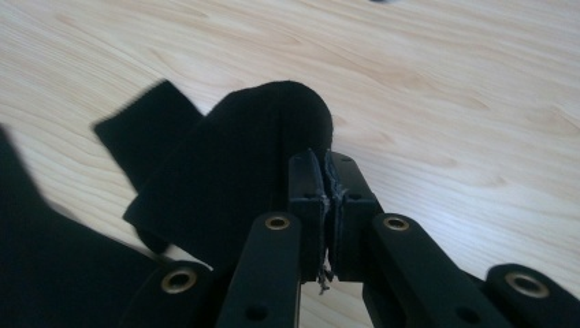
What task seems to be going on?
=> Handling a piece of dark cloth
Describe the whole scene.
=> A black gripper with brass-coloured joints reaches in from the bottom of the view, its worn fingertips close together. Beside them is a dark, folded piece of fabric that looks like a sock or similar garment. The surface below is pale with a wood-grain pattern, and a small part of a dark object shows at the top edge.
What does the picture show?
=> A black robotic gripper is at a piece of dark folded fabric on a light wood-grain surface.
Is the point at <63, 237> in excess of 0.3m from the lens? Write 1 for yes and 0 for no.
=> 0
